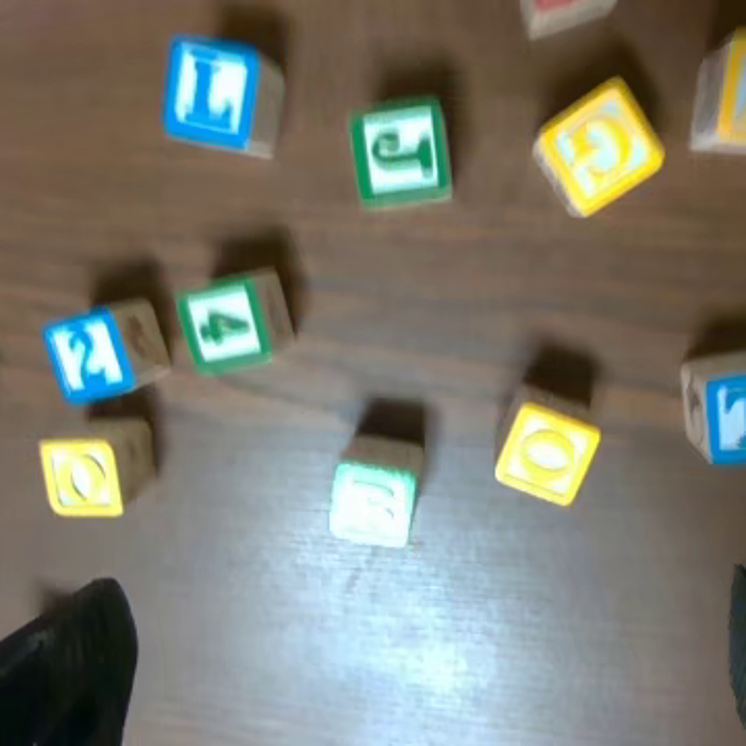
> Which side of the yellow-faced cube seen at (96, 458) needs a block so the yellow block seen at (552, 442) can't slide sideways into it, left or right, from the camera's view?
right
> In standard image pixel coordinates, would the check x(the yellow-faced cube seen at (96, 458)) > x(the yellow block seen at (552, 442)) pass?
no
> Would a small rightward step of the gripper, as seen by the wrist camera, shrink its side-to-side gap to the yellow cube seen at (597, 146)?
yes
